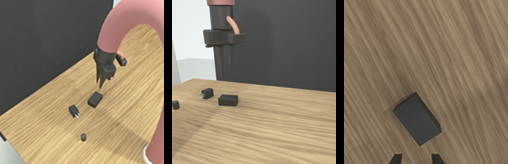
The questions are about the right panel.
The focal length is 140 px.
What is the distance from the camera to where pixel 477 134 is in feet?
0.796

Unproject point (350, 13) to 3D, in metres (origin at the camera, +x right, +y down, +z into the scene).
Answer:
(-0.118, -0.108, 0.217)

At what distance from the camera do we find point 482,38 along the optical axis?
222 mm

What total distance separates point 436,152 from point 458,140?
0.138ft

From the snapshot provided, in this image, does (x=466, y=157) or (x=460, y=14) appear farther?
(x=466, y=157)

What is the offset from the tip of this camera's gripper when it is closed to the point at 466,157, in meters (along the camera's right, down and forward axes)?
(0.075, 0.065, 0.127)

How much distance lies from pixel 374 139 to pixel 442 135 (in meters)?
0.117

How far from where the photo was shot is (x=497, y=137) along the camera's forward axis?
9.58 inches

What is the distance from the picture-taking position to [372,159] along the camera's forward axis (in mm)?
250

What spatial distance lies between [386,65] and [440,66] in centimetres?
8.7

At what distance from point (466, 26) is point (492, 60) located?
0.064 metres

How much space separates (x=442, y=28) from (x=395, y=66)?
0.092 metres

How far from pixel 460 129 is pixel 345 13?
0.263 meters

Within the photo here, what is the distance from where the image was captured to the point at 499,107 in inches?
9.31

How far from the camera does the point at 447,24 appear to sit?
0.220 metres

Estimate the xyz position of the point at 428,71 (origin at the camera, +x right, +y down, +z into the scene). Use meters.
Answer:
(0.004, -0.016, 0.229)

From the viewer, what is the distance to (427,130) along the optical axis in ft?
0.691

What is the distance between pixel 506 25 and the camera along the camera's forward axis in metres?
0.220

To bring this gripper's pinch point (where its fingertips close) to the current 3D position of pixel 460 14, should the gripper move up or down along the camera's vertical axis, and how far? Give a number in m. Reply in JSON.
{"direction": "up", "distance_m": 0.162}

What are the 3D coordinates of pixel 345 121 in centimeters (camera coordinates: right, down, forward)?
(-14.0, 6.9, 24.1)

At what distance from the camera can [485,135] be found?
243mm
